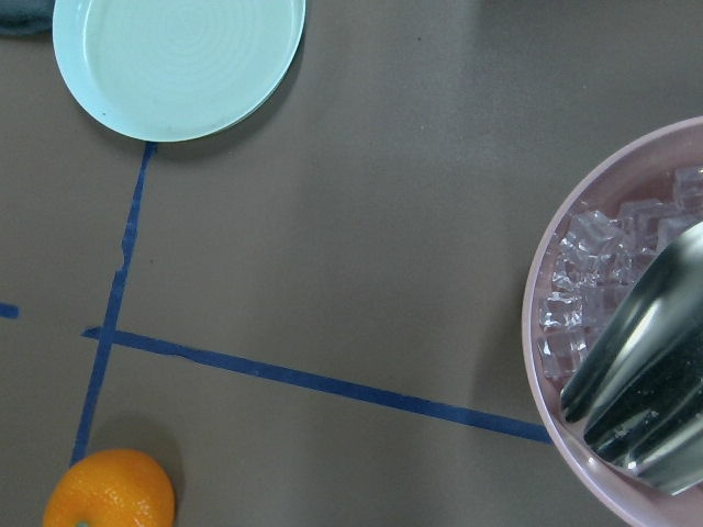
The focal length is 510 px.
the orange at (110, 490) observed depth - 30.0 cm.
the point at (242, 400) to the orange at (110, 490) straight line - 9.1 cm.
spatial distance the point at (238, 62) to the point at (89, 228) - 16.2 cm.
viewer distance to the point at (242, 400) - 34.3 cm.
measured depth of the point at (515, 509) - 31.3 cm.
